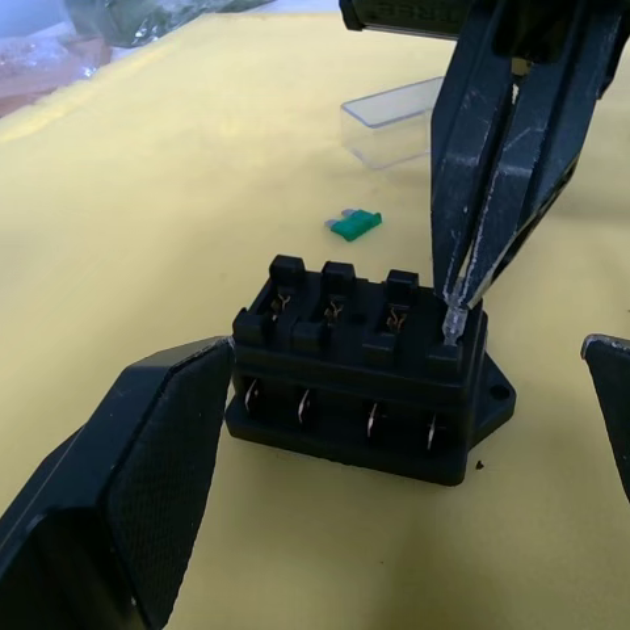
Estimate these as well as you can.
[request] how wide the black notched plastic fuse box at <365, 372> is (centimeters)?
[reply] 5.1 cm.
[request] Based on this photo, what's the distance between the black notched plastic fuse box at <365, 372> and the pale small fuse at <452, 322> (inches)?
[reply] 0.9 in.
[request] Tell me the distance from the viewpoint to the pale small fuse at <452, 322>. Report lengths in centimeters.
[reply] 11.9 cm.
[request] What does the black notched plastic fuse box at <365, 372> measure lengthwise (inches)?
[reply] 3.0 in.
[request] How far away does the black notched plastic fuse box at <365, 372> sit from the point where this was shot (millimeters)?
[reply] 121 mm.
